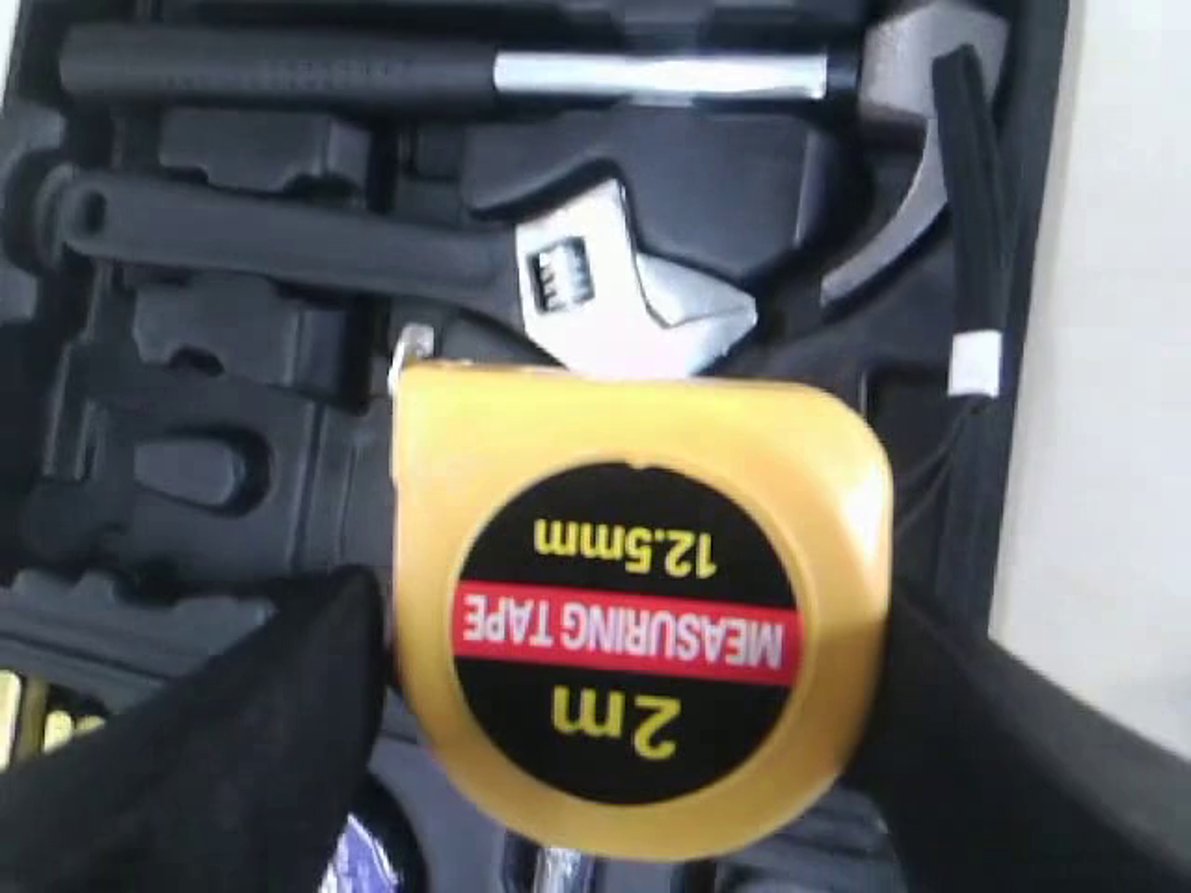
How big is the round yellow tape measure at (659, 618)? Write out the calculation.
Real span ≈ 5.7 cm
Endpoints: (394, 602), (881, 632)
Span in the image = √((881 - 394)² + (632 - 602)²) = 488 px
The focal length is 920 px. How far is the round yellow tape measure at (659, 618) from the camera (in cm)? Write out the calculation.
Depth = focal length · real span / span in the image = 920 · 5.7 / 488 = 10.7 cm
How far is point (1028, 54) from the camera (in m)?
0.185
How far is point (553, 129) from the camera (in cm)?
22.1
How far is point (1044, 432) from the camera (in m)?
0.203
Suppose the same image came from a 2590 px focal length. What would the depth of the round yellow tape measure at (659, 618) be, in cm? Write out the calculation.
Depth = focal length · real span / span in the image = 2590 · 5.7 / 488 = 30.3 cm
